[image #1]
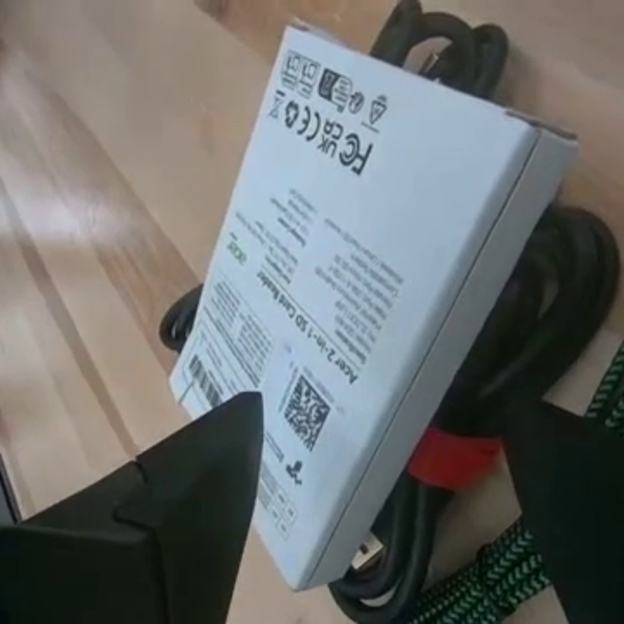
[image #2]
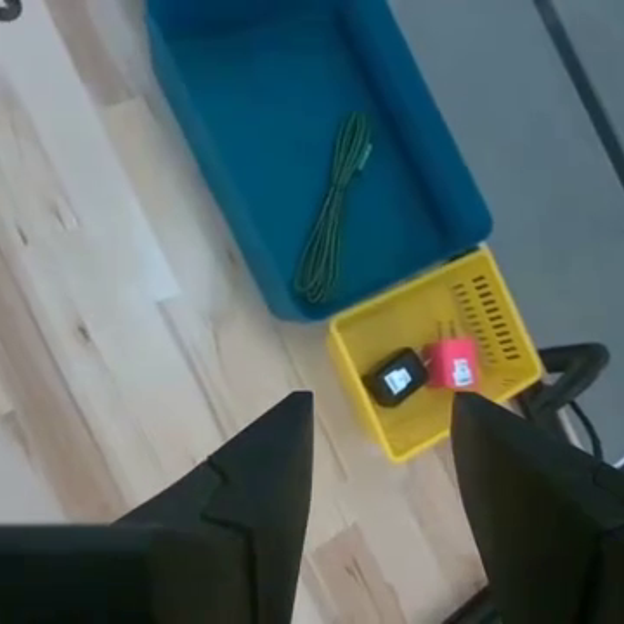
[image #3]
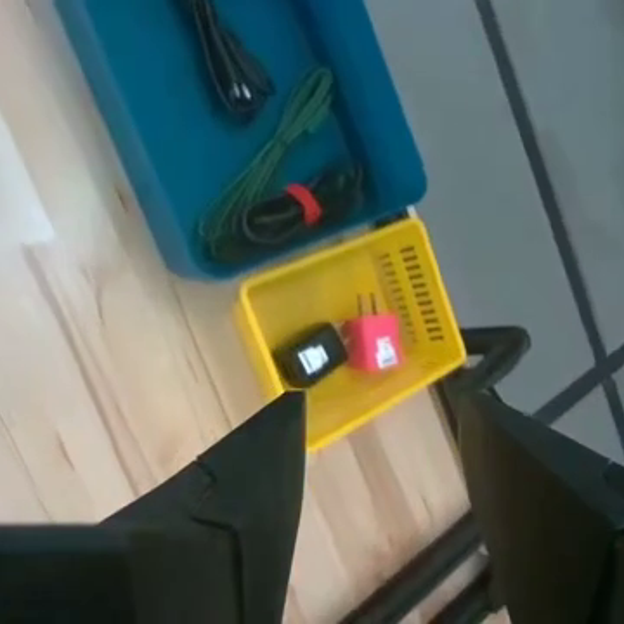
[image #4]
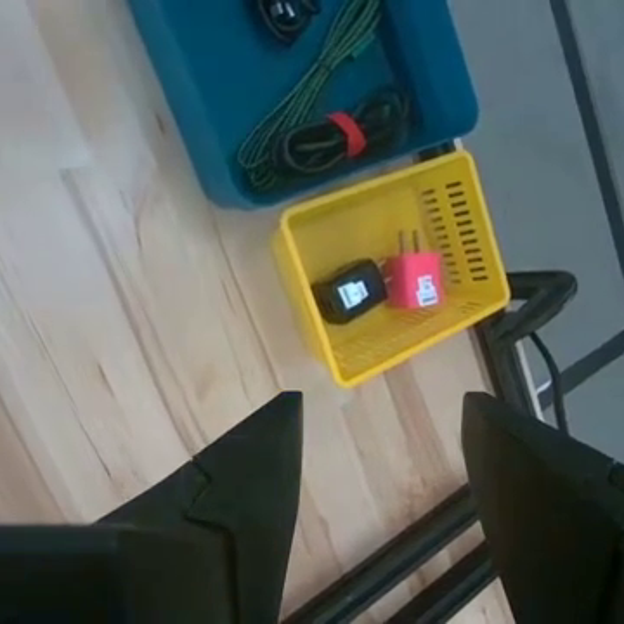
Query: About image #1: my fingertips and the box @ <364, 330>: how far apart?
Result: About 1.8 cm.
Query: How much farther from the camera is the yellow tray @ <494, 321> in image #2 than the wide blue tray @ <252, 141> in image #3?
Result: 6.2 cm.
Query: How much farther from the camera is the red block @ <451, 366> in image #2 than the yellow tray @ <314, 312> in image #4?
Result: 11.6 cm.
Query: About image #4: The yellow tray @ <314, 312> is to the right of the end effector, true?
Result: Nope.
